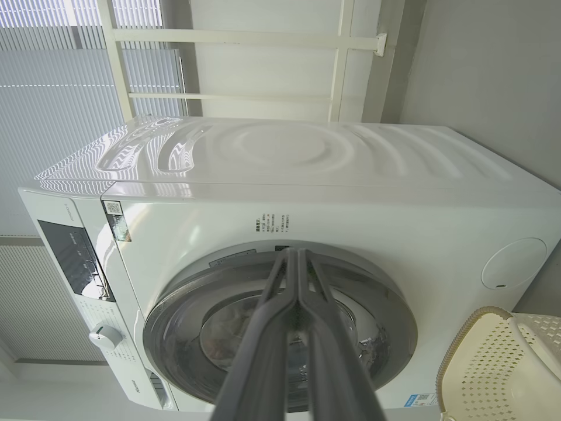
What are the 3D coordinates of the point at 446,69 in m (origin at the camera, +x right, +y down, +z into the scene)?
(0.450, -0.382, 0.749)

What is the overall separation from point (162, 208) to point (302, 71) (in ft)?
3.065

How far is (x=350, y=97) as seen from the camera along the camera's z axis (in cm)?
113.6

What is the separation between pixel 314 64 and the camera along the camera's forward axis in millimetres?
1078

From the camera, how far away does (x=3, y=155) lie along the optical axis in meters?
1.262

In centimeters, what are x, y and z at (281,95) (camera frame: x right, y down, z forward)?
(0.4, -45.4, 112.4)

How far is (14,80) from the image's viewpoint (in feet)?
3.665

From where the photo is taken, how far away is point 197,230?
14.05 inches

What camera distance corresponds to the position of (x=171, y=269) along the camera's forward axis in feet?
1.285

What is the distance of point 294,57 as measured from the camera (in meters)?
1.057

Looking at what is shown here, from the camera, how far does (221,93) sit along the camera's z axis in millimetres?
1125

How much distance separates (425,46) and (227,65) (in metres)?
0.680

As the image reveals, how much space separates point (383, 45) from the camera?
3.174 ft

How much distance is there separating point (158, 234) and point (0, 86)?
135.3cm

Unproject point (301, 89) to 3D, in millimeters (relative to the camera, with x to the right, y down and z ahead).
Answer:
(82, -478, 1116)

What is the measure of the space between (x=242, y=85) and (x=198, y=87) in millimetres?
170

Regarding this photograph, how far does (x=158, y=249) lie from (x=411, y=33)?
97.5 centimetres
